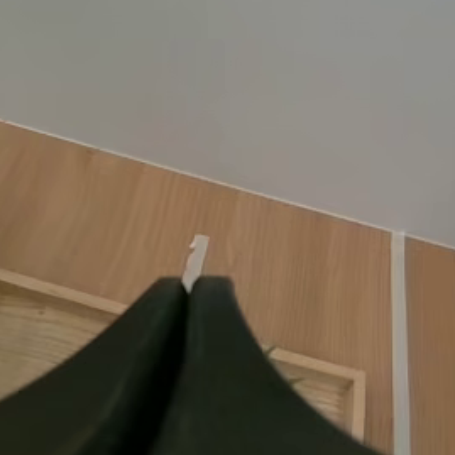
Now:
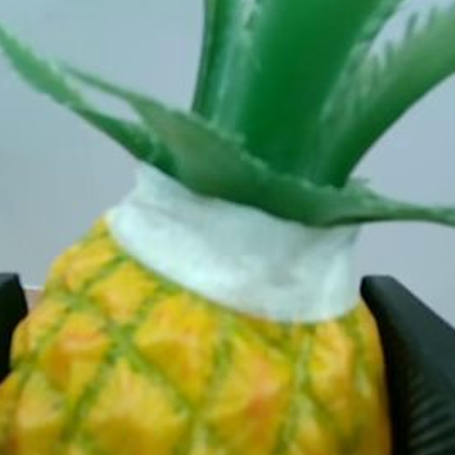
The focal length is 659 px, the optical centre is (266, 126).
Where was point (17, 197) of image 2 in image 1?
[81, 55]
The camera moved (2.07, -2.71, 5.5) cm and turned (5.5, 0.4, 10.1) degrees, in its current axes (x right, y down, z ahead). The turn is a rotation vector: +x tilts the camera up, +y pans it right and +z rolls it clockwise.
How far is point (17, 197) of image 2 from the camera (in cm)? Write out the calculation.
In image 1: (81, 55)
Lens distortion: small
With the camera's turn undone = (81, 55) rotated by (-5.5, -0.4, -10.1) degrees = (73, 152)
Disparity in x = 73 - 17 = 56 px
Pixels from centre = 73 - 266 = -193 px
Depth = (focal length · move right - pixels from centre · move ahead) / disparity = (659 · 2.07 - (-193) · 5.5) / 56 = (1364.13 - (-1061.5)) / 56 = 2425.63 / 56 = 43.3 cm
